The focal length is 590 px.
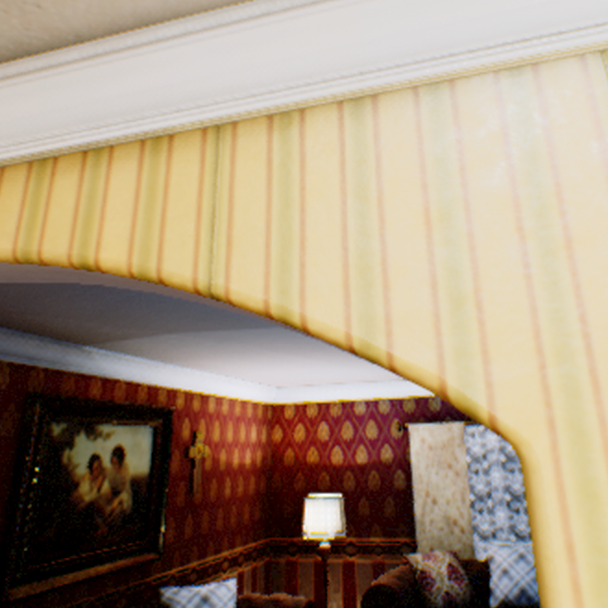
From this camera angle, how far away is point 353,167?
45.5 inches

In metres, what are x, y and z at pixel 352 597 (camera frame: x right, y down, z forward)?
(0.66, 3.67, 8.47)

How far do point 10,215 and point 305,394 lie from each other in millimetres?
7885

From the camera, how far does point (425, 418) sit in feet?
28.0

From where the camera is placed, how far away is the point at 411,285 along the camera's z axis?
42.1 inches

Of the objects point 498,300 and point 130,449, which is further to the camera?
point 130,449

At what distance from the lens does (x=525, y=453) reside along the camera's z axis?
3.14 ft

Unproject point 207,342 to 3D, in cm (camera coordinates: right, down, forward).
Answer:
(-82, 29, 538)

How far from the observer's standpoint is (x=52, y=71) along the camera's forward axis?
1.37 m

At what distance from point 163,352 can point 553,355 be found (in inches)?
203

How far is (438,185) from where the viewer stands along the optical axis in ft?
3.56

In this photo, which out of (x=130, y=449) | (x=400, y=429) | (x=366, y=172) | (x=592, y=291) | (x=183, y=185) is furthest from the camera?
(x=400, y=429)

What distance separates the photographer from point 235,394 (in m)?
8.17

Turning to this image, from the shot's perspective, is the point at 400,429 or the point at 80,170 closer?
the point at 80,170

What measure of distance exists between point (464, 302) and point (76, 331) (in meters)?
4.27

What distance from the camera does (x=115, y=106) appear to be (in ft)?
4.44

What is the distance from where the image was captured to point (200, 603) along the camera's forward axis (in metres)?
5.93

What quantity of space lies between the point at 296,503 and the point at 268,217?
27.1ft

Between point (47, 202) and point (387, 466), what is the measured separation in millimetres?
7769

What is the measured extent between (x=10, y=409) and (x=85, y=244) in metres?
3.94

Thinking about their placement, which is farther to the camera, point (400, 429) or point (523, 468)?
point (400, 429)

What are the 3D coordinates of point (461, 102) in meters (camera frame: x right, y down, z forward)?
(0.31, -0.40, 1.10)

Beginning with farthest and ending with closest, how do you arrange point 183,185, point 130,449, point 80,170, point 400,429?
point 400,429
point 130,449
point 80,170
point 183,185
